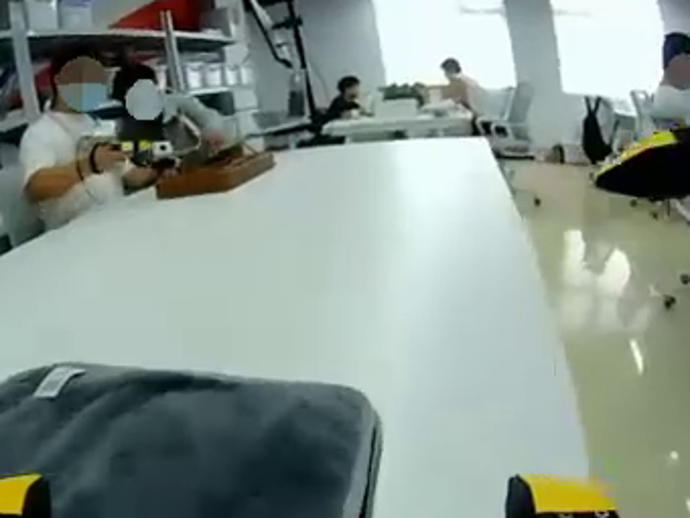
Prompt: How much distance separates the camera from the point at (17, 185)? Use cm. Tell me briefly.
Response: In this image, the depth of the point at (17, 185) is roughly 121.6 centimetres.

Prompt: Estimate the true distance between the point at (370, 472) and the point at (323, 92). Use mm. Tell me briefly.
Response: The straight-line distance between the point at (370, 472) and the point at (323, 92) is 6663 millimetres.

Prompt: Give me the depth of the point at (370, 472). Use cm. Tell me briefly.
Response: Along the camera's viewing axis, the point at (370, 472) is 21.4 centimetres out.

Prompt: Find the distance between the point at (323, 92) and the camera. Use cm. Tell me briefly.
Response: Along the camera's viewing axis, the point at (323, 92) is 630.7 centimetres out.

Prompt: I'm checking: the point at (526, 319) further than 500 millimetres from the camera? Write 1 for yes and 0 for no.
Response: 0

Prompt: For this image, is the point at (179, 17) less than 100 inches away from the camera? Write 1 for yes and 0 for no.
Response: 0

